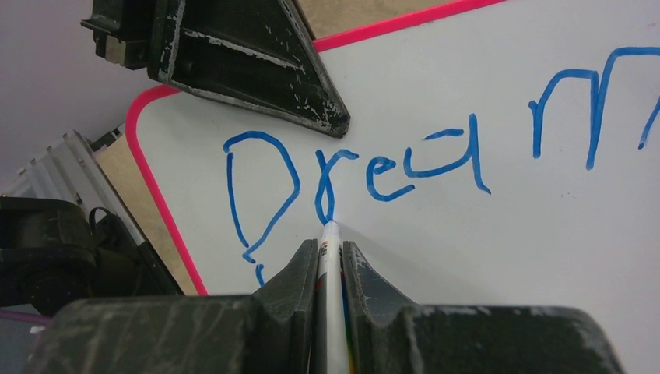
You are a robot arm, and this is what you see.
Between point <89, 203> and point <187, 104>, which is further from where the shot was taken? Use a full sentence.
Of point <187, 104> and point <89, 203>, the one farther from the camera is point <89, 203>.
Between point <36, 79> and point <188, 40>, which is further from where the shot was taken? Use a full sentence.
Of point <188, 40> and point <36, 79>, the one farther from the camera is point <36, 79>.
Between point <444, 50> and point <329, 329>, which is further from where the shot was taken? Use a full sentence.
Of point <329, 329> and point <444, 50>, the one farther from the camera is point <444, 50>.
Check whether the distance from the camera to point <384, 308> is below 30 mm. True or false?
False.
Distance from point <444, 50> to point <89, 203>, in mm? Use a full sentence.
The vector from point <89, 203> to point <444, 50> has a length of 507 mm.
